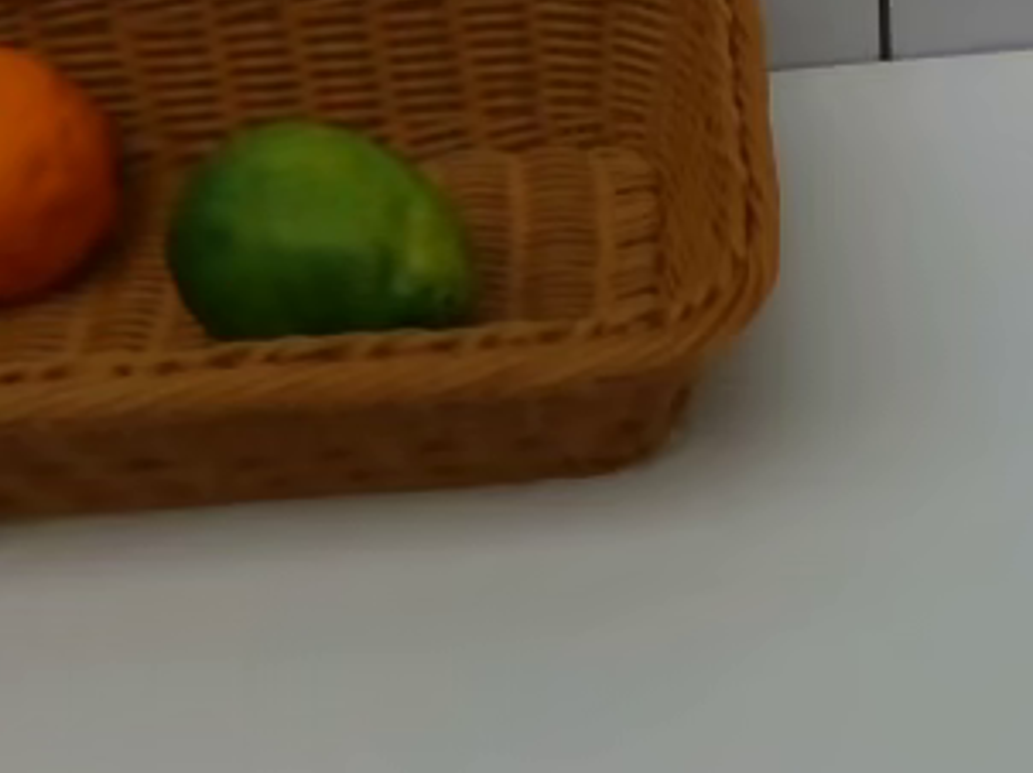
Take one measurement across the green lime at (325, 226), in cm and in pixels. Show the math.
Real size: about 7.8 cm
Endpoints: (167, 235), (461, 219)
Size in the image = sqrt((461 - 167)^2 + (235 - 219)^2) = 294 px
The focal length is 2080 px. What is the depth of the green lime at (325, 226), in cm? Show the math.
Depth = focal length * real size / size in the image = 2080 * 7.8 / 294 = 55.2 cm
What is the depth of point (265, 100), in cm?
66.0
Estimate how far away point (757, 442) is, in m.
0.575
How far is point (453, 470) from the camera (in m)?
0.559
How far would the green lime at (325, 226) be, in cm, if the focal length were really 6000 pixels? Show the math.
Depth = focal length * real size / size in the image = 6000 * 7.8 / 294 = 159.2 cm
